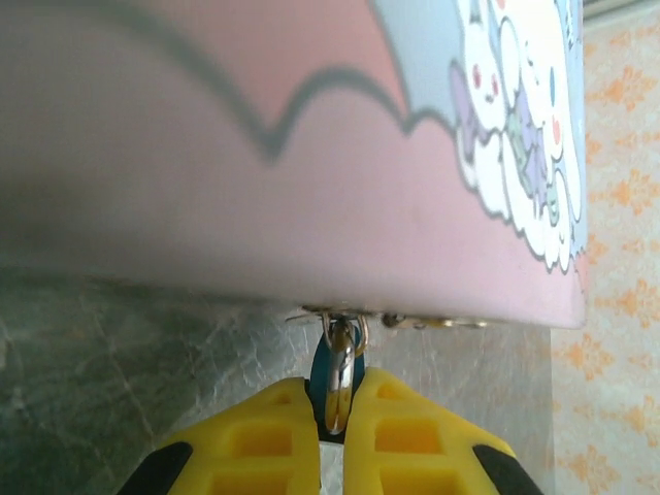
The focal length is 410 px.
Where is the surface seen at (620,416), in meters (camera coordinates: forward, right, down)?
(0.498, 0.366, 0.208)

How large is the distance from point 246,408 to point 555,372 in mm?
589

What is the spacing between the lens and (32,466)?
71 millimetres

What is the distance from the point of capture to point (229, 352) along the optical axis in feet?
0.35

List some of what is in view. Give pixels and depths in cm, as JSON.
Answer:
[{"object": "small dark blue-teal padlock", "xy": [323, 361], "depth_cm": 7.9}, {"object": "small metal hasp", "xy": [341, 321], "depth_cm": 7.8}]

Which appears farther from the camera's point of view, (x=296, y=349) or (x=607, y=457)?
(x=607, y=457)

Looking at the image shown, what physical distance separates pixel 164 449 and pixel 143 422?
29 millimetres

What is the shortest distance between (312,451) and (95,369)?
4.8 cm

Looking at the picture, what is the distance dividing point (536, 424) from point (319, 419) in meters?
0.44

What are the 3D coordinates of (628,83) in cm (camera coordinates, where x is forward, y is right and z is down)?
(54.0, 40.8, -22.3)

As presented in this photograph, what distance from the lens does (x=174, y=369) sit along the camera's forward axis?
0.308ft

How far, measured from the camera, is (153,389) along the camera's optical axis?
0.09m

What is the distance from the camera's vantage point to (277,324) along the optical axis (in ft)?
0.40

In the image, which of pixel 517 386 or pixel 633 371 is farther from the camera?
pixel 633 371

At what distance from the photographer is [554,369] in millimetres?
545

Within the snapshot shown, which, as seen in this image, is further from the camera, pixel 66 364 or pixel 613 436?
pixel 613 436

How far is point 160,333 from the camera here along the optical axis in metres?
0.09

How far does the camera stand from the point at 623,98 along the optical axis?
543 mm
